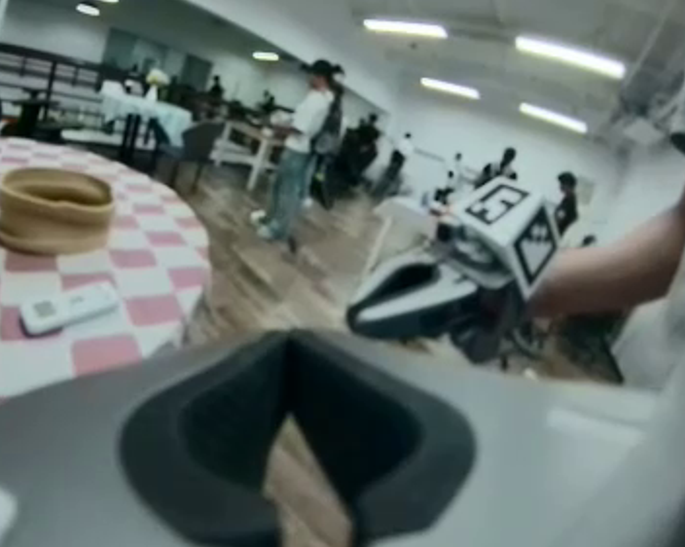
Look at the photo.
The point at (526, 347) is how far from the camera, in m? Leave out the unit.

2.39

Nearer to camera: the remote seen at (69, 310), or the point at (127, 86)?

remote seen at (69, 310)

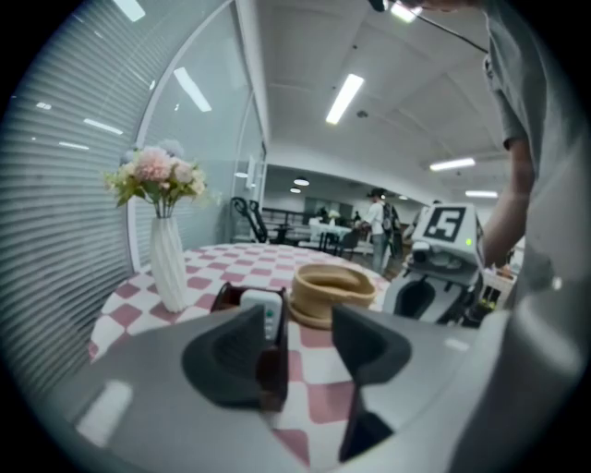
The container seen at (225, 297) is how far from the camera, in m? Leave out the unit.

0.19

Nearer to camera: the point at (167, 240), or the point at (333, 215)?

point at (167, 240)

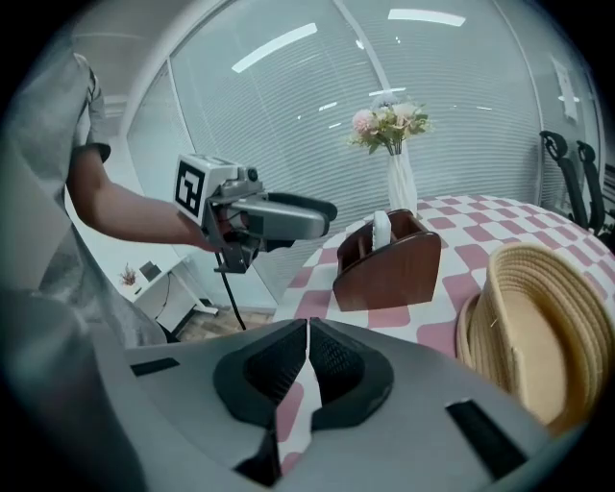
The container seen at (389, 266) is how far from the camera, in m? Leave out the unit.

0.17

Nearer to camera: the point at (189, 262), or the point at (307, 165)?

point at (307, 165)

